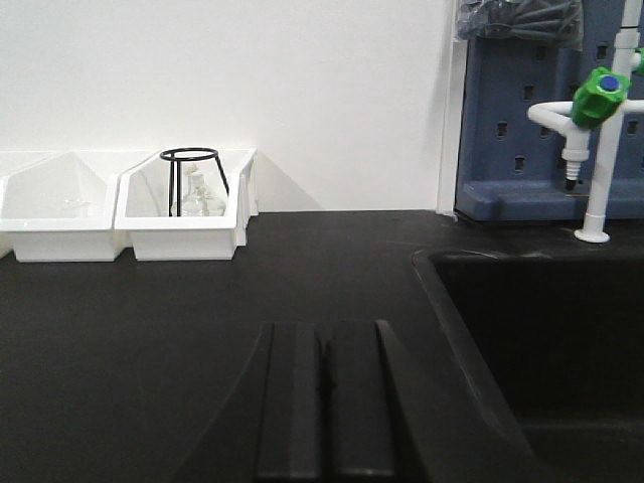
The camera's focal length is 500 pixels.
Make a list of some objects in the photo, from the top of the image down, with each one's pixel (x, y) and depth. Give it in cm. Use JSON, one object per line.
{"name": "gray plastic bag", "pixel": [558, 23], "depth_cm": 68.6}
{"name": "white lab faucet", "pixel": [553, 116], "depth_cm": 57.5}
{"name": "blue pegboard", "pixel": [511, 167], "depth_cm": 82.3}
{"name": "clear glass bottle", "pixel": [199, 200], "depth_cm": 73.3}
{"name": "white plastic tray", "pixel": [142, 205], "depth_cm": 69.6}
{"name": "white plastic tray", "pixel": [60, 207], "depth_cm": 77.0}
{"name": "black sink", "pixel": [561, 337], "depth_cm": 70.1}

